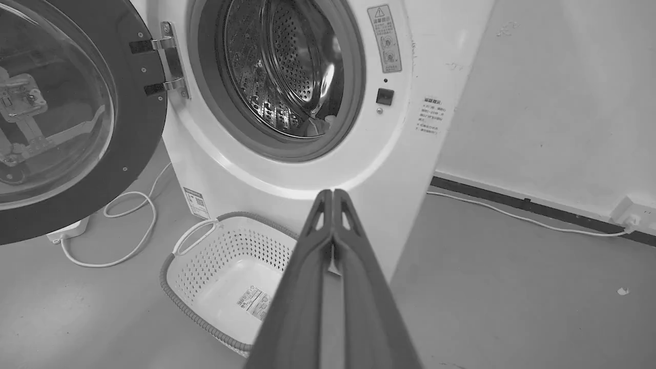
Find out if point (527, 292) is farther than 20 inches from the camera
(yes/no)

yes

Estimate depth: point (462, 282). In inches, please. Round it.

26

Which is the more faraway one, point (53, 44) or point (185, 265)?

point (185, 265)

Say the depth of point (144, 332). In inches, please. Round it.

21

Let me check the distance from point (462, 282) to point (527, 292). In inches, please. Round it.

7

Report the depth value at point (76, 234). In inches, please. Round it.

28

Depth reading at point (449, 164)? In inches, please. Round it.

36

